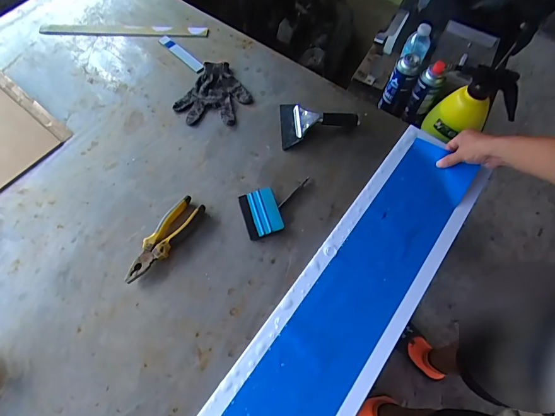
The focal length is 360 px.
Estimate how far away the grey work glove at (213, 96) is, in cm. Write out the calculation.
Edge pixels: (231, 70), (186, 124)
Physical size parallel to the image plane ≈ 16.6 cm
Size in the image = √((231 − 186)² + (124 − 70)²) = 70 px
Distance = focal length × physical size / size in the image = 360 × 16.6 / 70 = 85.4 cm
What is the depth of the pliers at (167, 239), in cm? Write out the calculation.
Edge pixels: (195, 207), (128, 283)
Physical size parallel to the image plane ≈ 19.3 cm
Size in the image = √((195 − 128)² + (283 − 207)²) = 101 px
Distance = focal length × physical size / size in the image = 360 × 19.3 / 101 = 68.8 cm
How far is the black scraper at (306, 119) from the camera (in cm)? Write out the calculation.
Edge pixels: (280, 127), (358, 122)
Physical size parallel to the image plane ≈ 17.7 cm
Size in the image = √((358 − 280)² + (127 − 122)²) = 78 px
Distance = focal length × physical size / size in the image = 360 × 17.7 / 78 = 81.7 cm
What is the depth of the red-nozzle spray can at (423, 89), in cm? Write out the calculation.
Edge pixels: (441, 60), (409, 123)
Physical size parallel to the image plane ≈ 19.7 cm
Size in the image = √((441 − 409)² + (123 − 60)²) = 71 px
Distance = focal length × physical size / size in the image = 360 × 19.7 / 71 = 99.9 cm
